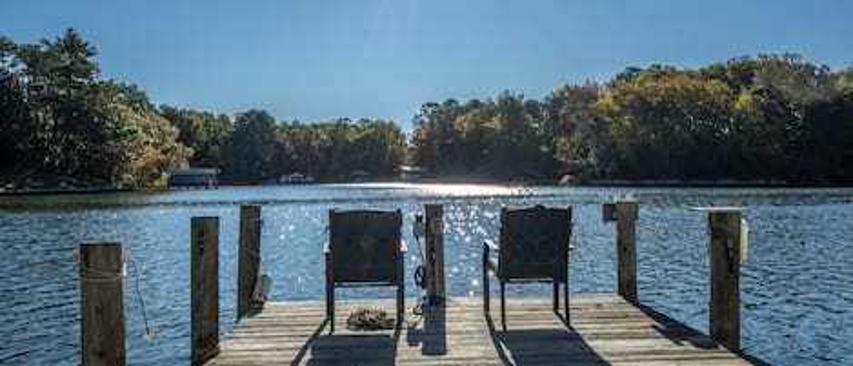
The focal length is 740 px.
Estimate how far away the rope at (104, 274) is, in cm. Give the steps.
Edges: (79, 273), (124, 273)
Actual span ≈ 24.3 cm
Apparent span = 124 − 79 = 45 px
Distance = focal length × actual span ÷ apparent span = 740 × 24.3 ÷ 45 = 399.6 cm
